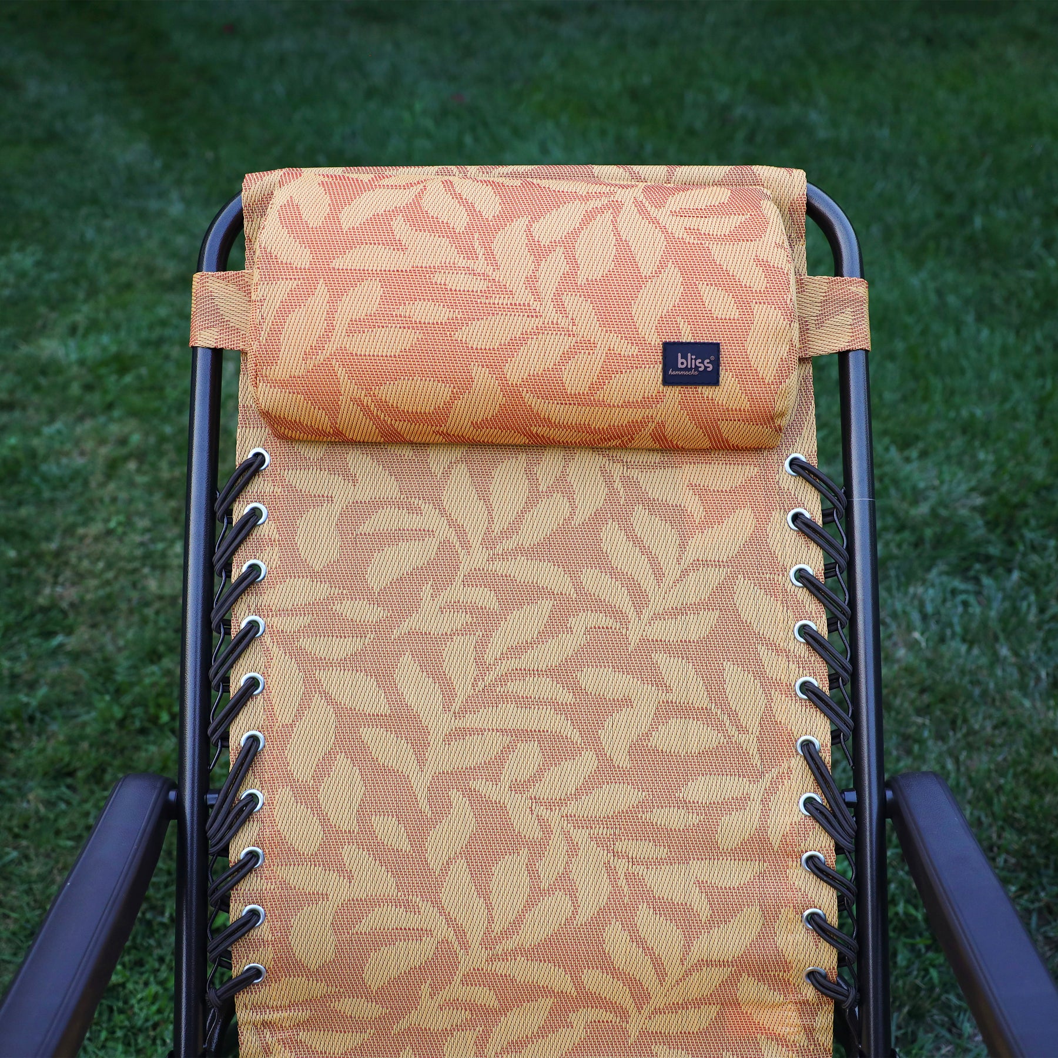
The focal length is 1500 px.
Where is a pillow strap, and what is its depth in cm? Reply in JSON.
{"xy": [831, 314], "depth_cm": 129.2}
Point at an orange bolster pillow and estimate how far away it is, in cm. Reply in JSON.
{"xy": [525, 312], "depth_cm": 122.3}
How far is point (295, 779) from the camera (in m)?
1.250
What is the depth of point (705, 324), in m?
1.221
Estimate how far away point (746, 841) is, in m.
1.248
